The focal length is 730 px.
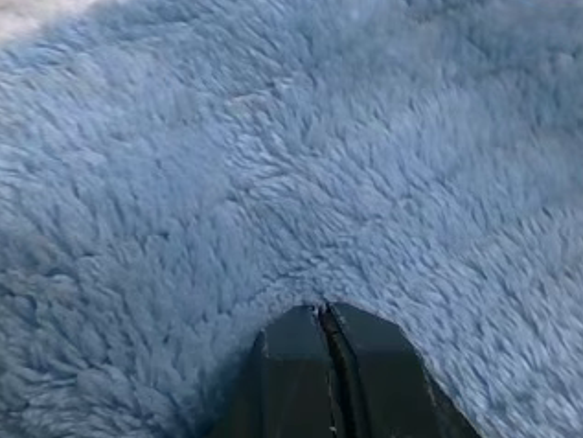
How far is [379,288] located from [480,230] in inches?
0.79

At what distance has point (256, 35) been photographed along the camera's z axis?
116mm

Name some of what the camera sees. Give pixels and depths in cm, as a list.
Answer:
- terry cloth (219, 175): 10.4 cm

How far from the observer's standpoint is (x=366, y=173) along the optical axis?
0.11 meters

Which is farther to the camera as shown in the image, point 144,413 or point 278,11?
point 278,11

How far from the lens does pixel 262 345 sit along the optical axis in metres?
0.09

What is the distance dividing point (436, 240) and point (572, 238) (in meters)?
0.02

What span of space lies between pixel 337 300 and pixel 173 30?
4.9 centimetres

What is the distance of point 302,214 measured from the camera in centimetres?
10.6

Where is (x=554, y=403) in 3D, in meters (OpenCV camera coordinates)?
(0.034, 0.024, 0.093)

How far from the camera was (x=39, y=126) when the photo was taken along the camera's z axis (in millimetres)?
98

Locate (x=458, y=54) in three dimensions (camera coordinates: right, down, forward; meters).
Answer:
(0.028, -0.028, 0.127)

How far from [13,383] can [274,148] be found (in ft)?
0.16

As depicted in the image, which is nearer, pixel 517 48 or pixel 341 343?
pixel 341 343

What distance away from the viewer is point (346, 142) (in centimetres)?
11.3

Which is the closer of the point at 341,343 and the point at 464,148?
the point at 341,343

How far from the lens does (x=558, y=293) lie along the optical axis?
0.353 feet

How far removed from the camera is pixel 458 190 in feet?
0.38
